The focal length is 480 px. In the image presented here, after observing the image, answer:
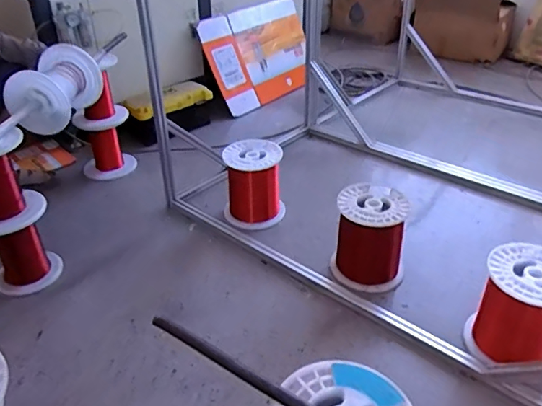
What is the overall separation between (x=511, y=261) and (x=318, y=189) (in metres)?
0.778

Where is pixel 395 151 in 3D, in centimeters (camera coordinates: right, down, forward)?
(50.5, -21.2, 198.4)

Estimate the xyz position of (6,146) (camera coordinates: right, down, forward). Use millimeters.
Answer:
(-687, -146, 1229)

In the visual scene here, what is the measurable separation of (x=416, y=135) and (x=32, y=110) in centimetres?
157.1

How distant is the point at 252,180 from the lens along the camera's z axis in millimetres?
1539

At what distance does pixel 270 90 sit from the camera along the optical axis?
8.150ft

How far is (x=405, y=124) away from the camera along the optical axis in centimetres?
226.2

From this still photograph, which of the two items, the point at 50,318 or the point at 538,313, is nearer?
the point at 538,313

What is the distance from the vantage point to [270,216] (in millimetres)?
1640

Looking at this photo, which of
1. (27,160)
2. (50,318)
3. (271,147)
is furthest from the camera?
(27,160)

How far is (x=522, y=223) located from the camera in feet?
5.314

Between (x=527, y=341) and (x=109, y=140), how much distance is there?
156.8 cm

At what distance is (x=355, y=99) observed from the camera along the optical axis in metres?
2.426

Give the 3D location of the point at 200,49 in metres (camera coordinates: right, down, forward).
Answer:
(-0.358, -0.776, 2.410)

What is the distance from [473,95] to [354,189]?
142.5 cm

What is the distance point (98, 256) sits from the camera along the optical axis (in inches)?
59.52

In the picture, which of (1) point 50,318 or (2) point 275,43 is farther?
(2) point 275,43

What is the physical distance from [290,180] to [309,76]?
0.541m

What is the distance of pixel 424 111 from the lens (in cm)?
237.0

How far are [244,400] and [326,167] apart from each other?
1054 millimetres

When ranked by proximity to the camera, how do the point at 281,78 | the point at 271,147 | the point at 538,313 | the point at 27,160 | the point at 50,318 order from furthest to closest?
the point at 281,78
the point at 27,160
the point at 271,147
the point at 50,318
the point at 538,313

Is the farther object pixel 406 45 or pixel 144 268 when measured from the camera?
pixel 406 45

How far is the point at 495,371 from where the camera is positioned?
1.112m
